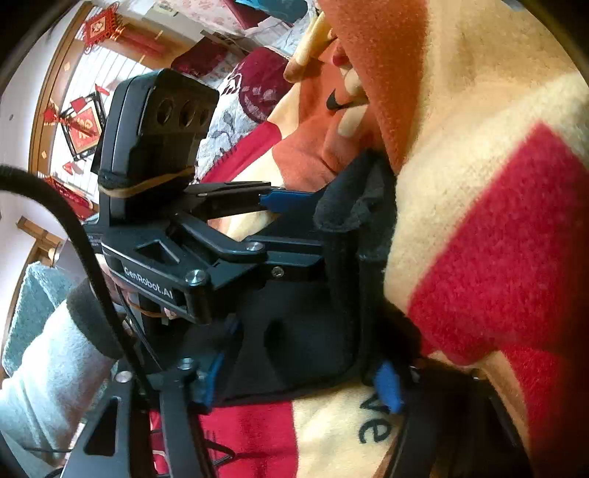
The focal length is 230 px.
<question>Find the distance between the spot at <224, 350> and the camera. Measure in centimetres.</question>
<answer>8.7 cm.</answer>
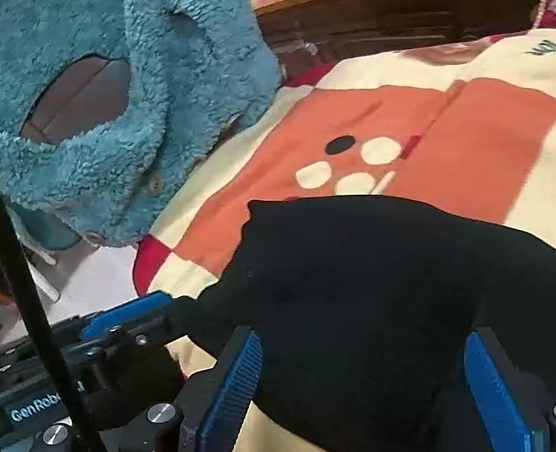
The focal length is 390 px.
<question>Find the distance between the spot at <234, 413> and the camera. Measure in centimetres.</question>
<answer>9.0 cm.</answer>
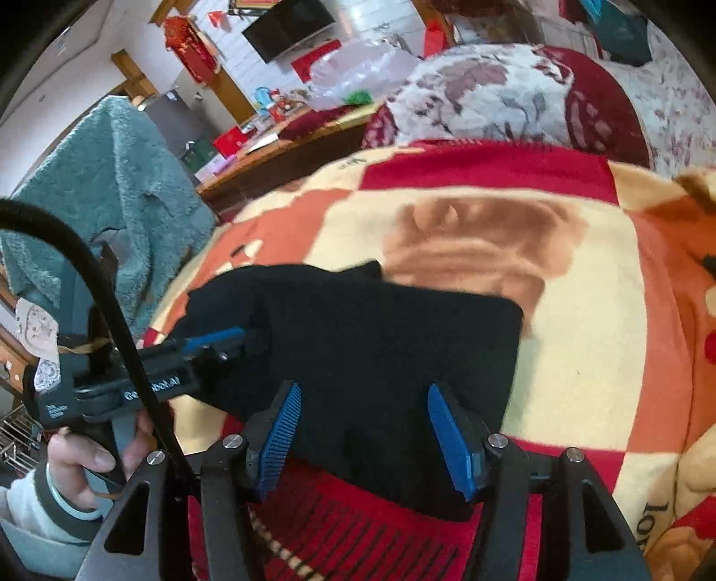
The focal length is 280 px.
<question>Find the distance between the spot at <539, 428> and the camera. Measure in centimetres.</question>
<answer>12.2 cm.</answer>
